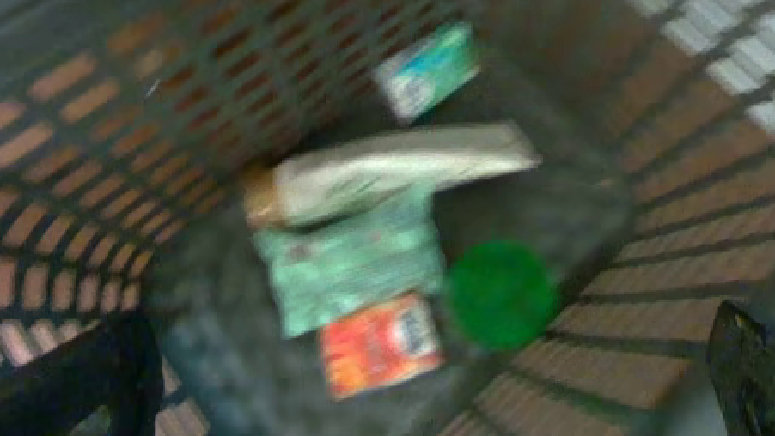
### For reaching the pale green packet located at (342, 266), does the orange packet located at (380, 345) go up or down in the picture?
up

### Which sideways direction should the gripper take to line up with the orange packet located at (380, 345)?
left

### If I nudge the gripper to the left, will it move toward the pale green packet located at (342, 266)?
Yes.

